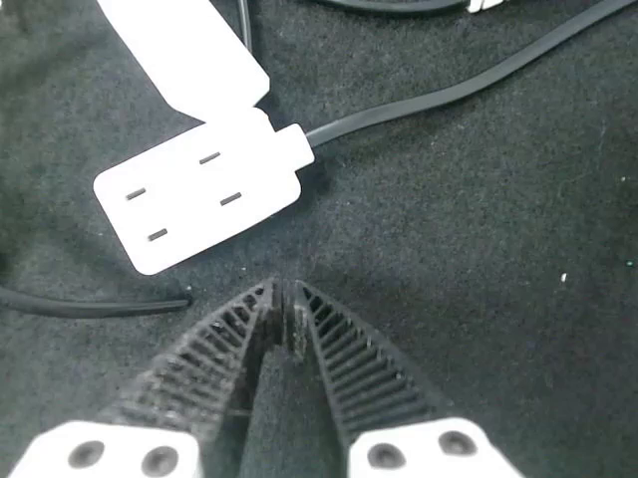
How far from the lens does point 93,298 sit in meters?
0.138

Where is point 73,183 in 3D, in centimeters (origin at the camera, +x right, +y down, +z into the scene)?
(-7.4, -1.5, 14.1)

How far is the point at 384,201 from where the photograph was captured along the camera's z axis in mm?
140

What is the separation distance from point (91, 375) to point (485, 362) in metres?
0.118

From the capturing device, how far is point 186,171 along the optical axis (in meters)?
0.128

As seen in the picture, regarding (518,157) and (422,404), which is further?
(518,157)

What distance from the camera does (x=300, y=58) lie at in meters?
0.143

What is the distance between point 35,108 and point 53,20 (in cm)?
2.9

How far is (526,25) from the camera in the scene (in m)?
0.143

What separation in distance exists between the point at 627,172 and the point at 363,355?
0.105 metres

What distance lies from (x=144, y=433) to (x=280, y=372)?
63 millimetres

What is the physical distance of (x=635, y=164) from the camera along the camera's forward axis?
139 mm

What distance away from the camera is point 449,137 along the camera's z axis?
5.54 inches

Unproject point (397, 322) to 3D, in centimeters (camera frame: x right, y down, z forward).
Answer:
(2.5, 2.7, 13.7)

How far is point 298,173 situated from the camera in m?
0.139

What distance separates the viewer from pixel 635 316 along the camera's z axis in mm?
136

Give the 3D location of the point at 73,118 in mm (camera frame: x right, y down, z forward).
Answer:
(-75, -36, 142)

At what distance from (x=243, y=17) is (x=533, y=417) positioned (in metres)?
0.151

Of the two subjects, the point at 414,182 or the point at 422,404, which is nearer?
the point at 422,404

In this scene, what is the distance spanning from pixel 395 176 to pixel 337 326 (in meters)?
0.054

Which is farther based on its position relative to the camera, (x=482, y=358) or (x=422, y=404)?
(x=482, y=358)
